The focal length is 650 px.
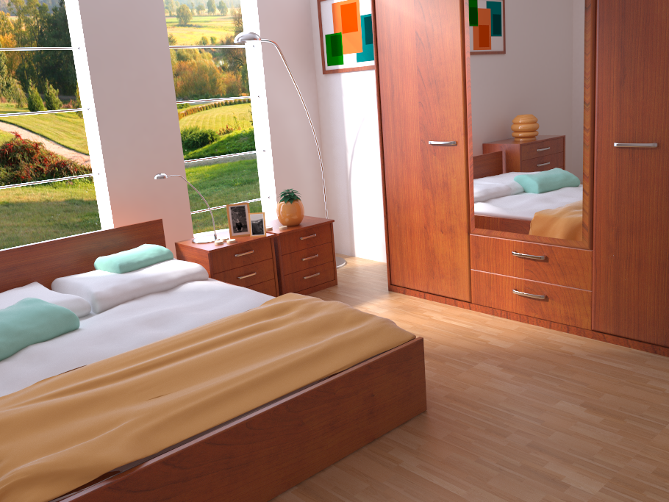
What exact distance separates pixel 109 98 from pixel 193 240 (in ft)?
3.12

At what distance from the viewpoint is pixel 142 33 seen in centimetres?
384

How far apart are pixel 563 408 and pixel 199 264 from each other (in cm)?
191

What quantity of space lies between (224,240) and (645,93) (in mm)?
2253

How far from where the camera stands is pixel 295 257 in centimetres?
393

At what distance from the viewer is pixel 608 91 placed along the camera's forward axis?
2.71 meters

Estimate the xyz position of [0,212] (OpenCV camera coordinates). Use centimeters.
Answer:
(-273, -31, 540)

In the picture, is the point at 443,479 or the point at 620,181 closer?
the point at 443,479

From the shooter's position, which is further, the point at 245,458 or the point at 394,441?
the point at 394,441

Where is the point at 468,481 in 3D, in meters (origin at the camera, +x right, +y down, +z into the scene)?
(0.42, 0.72, 2.03)

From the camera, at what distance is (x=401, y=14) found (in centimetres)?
345

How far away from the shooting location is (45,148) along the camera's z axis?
5539 millimetres

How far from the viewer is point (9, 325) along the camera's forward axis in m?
2.56

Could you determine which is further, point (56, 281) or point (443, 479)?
point (56, 281)

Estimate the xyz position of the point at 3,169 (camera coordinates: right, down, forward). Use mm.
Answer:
(-2695, -665, 5368)

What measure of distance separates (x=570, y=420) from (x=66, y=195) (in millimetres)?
4744

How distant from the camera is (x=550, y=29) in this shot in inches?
112

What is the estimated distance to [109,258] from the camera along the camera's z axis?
3.36 metres

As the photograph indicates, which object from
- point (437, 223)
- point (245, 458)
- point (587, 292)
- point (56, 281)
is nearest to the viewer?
point (245, 458)

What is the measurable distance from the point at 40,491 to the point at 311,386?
83 cm

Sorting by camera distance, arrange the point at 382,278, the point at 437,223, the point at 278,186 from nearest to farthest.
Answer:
the point at 437,223, the point at 382,278, the point at 278,186

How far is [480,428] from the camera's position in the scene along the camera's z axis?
2332mm

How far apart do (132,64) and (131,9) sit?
1.01 ft
